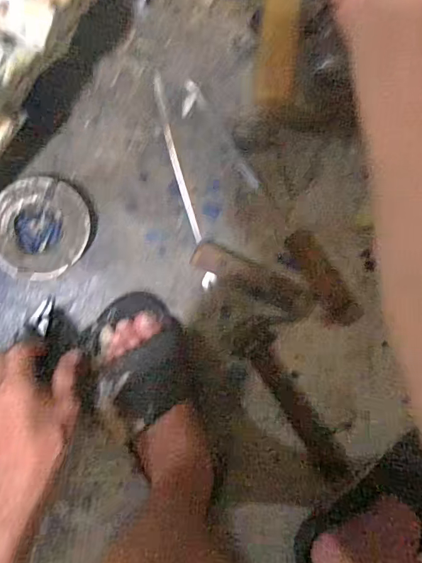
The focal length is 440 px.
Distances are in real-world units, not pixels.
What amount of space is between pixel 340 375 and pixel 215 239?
24.5 centimetres

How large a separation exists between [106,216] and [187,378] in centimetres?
22.2

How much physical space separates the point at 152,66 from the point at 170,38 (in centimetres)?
4.3

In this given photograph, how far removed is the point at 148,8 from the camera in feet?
1.679

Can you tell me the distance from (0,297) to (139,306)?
16.5 centimetres

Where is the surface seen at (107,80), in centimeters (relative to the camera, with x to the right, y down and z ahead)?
(-12.7, -24.7, 51.5)

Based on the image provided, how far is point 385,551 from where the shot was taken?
55.3 cm

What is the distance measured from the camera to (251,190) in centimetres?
55.8

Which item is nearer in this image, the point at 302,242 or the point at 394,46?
the point at 394,46

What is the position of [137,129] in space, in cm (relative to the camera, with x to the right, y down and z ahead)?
(-9.1, -18.9, 52.8)

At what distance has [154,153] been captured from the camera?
53.4 cm

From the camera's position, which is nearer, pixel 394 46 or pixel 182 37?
pixel 394 46

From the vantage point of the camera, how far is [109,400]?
1.670 ft

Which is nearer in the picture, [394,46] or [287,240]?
[394,46]

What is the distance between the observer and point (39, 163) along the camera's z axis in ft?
1.681

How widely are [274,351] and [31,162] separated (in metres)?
0.382

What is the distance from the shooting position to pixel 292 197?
0.568m

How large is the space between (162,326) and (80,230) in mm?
150

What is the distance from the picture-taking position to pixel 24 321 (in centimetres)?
53.5

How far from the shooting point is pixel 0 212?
0.489 m

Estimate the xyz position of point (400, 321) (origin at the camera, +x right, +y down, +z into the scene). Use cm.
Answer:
(11.1, 2.2, 25.5)
